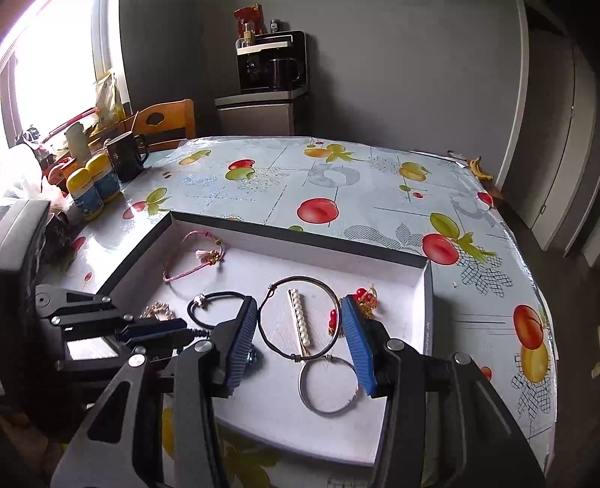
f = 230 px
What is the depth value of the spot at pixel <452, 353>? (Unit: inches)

6.0

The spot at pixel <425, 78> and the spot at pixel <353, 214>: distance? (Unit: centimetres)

117.7

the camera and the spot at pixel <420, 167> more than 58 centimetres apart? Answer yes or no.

No

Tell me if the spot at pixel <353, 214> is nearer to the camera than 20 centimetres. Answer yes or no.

No

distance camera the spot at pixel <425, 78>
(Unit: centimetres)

84.0

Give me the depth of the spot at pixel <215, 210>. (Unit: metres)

0.319

